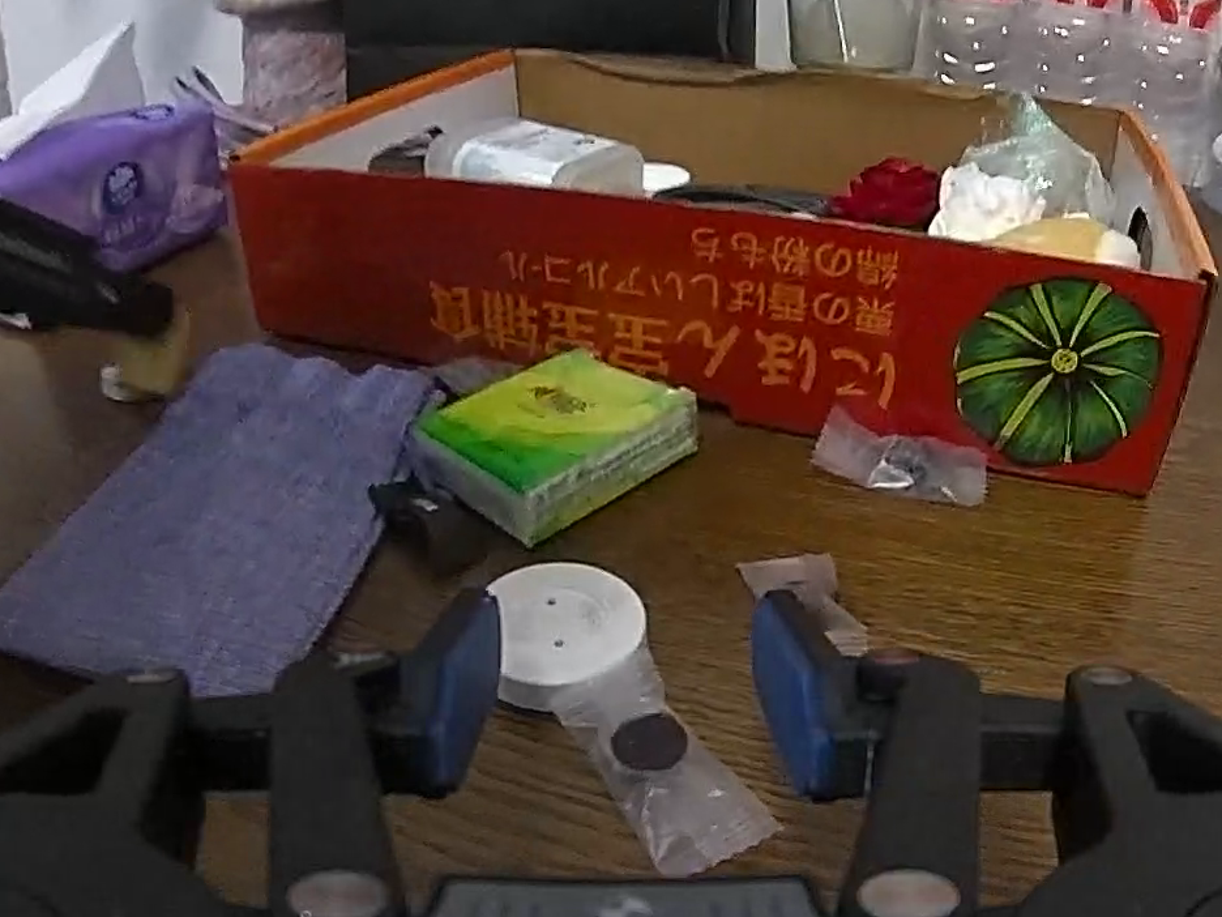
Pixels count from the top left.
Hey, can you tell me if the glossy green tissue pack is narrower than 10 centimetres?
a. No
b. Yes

b

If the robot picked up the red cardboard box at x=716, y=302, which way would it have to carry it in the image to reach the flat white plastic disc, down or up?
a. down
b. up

a

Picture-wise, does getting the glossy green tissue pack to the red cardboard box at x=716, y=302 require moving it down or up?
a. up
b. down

a

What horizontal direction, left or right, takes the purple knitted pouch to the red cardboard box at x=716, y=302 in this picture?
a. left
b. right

b

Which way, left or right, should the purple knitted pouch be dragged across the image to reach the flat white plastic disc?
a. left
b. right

b

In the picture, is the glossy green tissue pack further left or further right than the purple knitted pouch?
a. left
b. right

b

